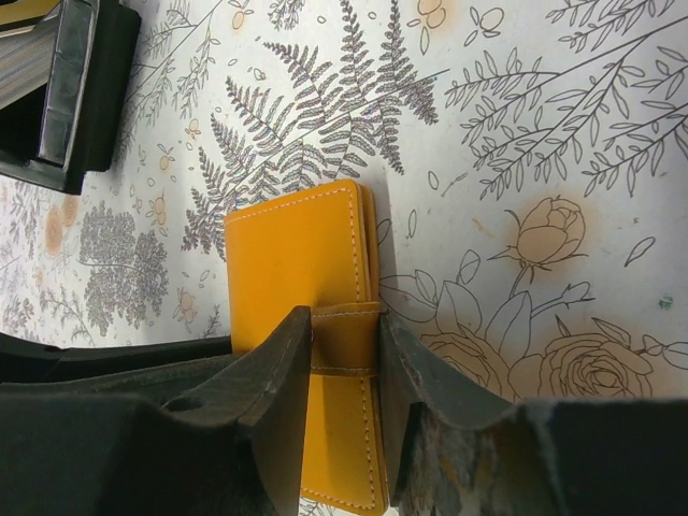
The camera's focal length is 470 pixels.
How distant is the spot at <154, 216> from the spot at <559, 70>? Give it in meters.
About 0.220 m, straight-line.
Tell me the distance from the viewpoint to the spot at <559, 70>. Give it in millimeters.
Close to 122 mm.
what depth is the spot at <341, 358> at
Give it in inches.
It's roughly 5.9 in from the lens.
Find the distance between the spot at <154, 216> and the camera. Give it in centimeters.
It's roughly 26.6 cm from the lens.
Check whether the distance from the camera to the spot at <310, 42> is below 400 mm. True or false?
true
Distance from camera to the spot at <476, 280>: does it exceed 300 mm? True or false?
false
